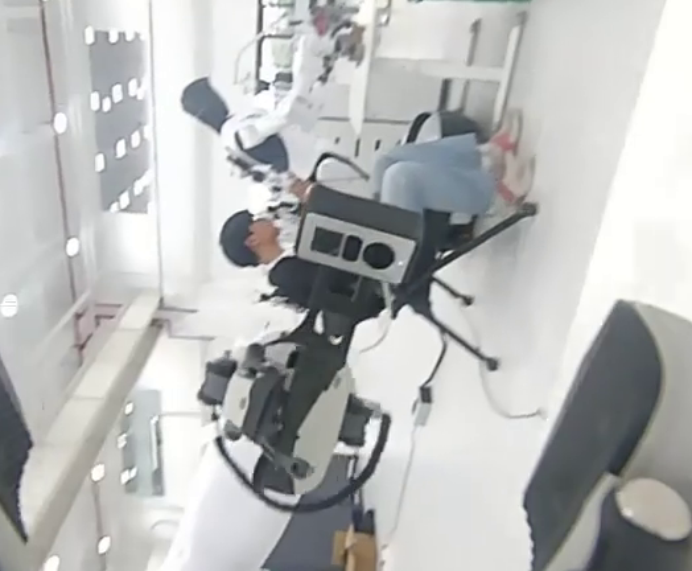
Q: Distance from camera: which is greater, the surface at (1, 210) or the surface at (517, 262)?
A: The surface at (1, 210)
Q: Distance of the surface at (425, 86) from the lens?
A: 3.11 m
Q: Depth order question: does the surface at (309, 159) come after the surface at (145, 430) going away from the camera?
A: No
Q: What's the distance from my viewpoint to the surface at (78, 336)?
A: 6.38 m
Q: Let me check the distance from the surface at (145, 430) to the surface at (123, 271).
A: 1.90 m
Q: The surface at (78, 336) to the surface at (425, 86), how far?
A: 5.03 m
